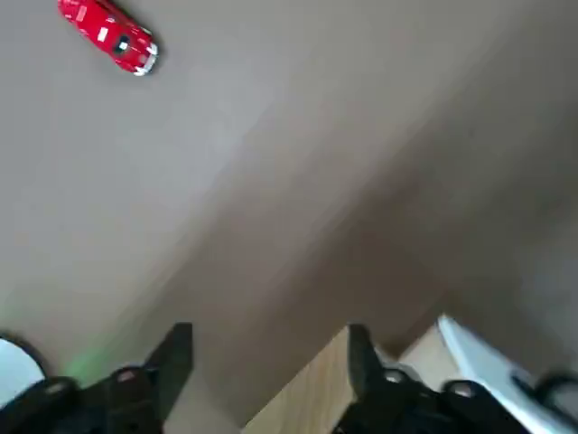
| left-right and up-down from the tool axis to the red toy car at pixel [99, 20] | 7.2 inches left and 8.8 inches up |
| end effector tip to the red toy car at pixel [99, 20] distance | 14.2 inches |
